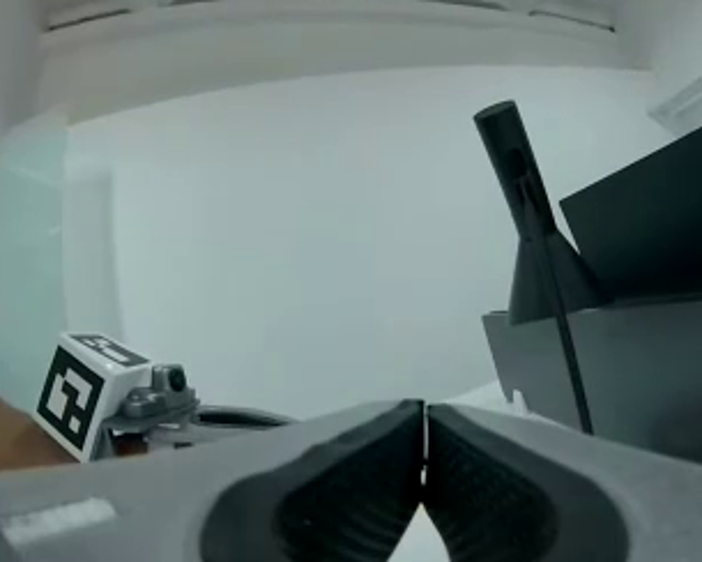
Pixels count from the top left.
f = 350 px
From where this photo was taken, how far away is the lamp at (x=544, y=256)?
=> From the lens, the lamp at (x=544, y=256) is about 0.32 m away.
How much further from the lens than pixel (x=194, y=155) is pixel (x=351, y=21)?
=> With pixel (x=194, y=155) set to zero depth, pixel (x=351, y=21) sits at 0.35 m.
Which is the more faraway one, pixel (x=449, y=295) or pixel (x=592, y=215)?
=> Between pixel (x=449, y=295) and pixel (x=592, y=215), the object deeper in the scene is pixel (x=449, y=295).
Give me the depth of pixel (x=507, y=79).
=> The camera sees pixel (x=507, y=79) at a depth of 1.99 m.
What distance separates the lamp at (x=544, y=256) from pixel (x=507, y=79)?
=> The vector from the lamp at (x=544, y=256) to pixel (x=507, y=79) has a length of 2.33 m.
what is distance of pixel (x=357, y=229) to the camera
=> Pixel (x=357, y=229) has a depth from the camera of 1.80 m.
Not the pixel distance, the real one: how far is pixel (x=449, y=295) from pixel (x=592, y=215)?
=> Taking depth into account, pixel (x=449, y=295) and pixel (x=592, y=215) are 1.22 m apart.
